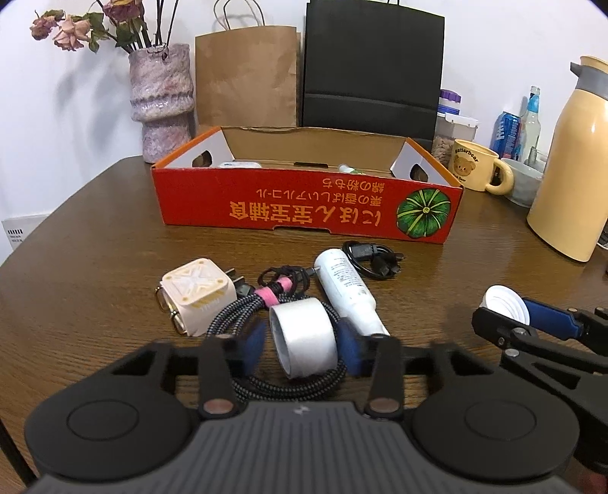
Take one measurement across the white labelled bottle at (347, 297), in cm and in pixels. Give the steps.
True size ≈ 2.7 cm
Opposite edges: (333, 307), (366, 286)
Apparent size = √((366 − 333)² + (307 − 286)²) = 39 px
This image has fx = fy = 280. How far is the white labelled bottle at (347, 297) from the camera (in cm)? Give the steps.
Depth = focal length × true size / apparent size = 280 × 2.7 / 39 = 19.4 cm
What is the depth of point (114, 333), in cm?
17.7
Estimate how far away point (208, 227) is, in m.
0.303
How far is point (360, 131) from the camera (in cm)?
48.0
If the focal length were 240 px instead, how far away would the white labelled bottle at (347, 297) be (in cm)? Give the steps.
Depth = focal length × true size / apparent size = 240 × 2.7 / 39 = 16.6 cm
